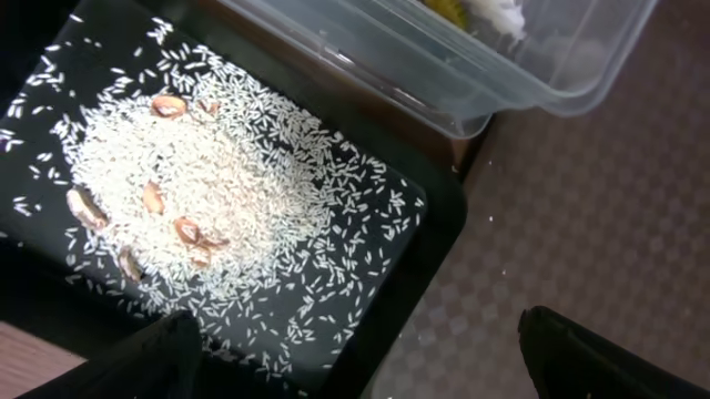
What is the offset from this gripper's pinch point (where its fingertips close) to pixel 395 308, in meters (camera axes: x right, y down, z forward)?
(0.026, 0.037, 0.141)

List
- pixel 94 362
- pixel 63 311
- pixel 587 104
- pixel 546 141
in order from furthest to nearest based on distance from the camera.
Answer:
pixel 546 141 → pixel 63 311 → pixel 587 104 → pixel 94 362

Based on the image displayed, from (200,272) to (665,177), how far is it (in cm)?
35.5

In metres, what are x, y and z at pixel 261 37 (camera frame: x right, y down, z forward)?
(-0.061, -0.103, 0.226)

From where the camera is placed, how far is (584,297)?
0.28 meters

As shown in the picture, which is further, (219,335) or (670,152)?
(670,152)

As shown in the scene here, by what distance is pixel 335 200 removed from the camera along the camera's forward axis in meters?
0.24

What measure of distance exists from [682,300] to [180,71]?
41.5cm

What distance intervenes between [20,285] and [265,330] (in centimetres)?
14.1

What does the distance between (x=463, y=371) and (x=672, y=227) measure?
8.12 inches

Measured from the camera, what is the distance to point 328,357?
9.68 inches

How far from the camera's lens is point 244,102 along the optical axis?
0.746 feet

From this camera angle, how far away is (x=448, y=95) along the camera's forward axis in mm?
213

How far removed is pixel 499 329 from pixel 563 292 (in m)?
0.06

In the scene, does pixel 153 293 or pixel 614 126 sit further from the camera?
pixel 614 126

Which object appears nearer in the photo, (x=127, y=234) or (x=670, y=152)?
(x=127, y=234)

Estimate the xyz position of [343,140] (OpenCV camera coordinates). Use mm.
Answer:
(-10, -40, 239)

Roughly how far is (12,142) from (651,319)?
0.47 m

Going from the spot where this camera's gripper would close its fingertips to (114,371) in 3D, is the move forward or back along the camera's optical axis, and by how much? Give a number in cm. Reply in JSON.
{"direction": "back", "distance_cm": 3.2}

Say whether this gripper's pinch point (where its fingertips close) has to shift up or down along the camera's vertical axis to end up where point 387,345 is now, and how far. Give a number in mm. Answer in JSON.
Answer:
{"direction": "down", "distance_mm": 57}

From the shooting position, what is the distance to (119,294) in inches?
8.75

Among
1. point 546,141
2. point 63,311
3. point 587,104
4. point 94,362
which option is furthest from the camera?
point 546,141

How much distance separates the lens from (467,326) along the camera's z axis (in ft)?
0.86

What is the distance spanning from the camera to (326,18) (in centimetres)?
19.9

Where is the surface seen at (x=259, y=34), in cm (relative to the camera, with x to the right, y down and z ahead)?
(-6.2, -10.5, 22.6)

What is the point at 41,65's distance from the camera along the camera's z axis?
209mm

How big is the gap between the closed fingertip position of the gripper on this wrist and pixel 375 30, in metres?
0.14
